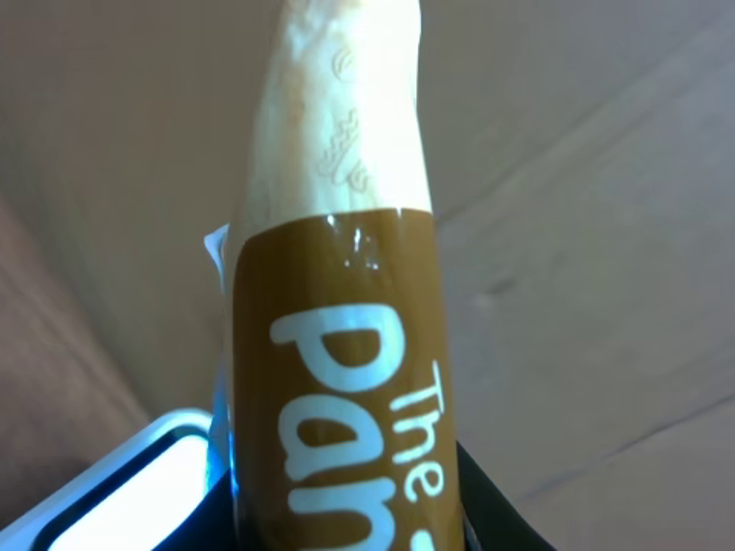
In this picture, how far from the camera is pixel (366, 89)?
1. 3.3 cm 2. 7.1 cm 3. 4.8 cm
2. 7.1 cm

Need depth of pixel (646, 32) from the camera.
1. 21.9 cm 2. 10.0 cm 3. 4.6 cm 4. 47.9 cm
1. 21.9 cm

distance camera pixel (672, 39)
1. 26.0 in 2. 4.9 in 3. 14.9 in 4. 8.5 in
4. 8.5 in

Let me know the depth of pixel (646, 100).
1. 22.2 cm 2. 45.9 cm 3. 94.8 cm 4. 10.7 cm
1. 22.2 cm

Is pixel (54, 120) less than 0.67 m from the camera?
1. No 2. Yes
2. Yes

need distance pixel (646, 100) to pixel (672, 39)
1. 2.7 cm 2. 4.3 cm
1. 2.7 cm

